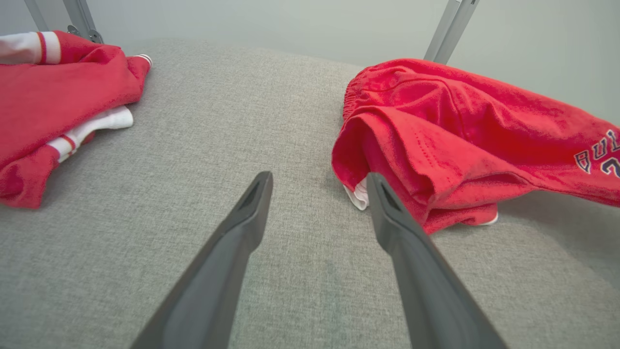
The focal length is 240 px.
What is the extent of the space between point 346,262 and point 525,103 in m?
0.18

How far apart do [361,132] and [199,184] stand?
0.12 metres

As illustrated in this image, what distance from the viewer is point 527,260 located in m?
0.16

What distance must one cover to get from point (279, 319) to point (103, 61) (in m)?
0.28

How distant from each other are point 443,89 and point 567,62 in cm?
83.7

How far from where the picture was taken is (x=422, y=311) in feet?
0.20

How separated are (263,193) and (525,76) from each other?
0.92 metres

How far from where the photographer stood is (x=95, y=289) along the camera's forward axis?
0.12 metres

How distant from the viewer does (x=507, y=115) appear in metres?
0.17

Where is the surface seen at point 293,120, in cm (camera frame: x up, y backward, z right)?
(4.6, -23.6, -1.5)

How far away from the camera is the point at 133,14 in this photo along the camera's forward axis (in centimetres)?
63.5

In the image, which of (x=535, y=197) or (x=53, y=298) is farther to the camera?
(x=535, y=197)

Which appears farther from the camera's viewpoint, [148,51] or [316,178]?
[148,51]

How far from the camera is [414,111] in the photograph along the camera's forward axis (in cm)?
16.6

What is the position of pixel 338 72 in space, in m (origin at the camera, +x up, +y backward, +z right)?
(0.138, -0.346, 0.044)

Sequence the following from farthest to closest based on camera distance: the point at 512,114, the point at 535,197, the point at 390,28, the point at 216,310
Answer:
the point at 390,28, the point at 535,197, the point at 512,114, the point at 216,310

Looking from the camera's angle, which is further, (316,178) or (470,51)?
(470,51)

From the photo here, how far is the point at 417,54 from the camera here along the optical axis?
25.79 inches

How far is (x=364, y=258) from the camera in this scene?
0.495ft

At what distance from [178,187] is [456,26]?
0.76 meters

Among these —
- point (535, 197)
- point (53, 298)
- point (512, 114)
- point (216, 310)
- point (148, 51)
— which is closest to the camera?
point (216, 310)

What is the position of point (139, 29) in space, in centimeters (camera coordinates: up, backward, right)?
(39.8, -66.3, -48.7)

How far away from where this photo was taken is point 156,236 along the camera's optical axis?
0.469ft
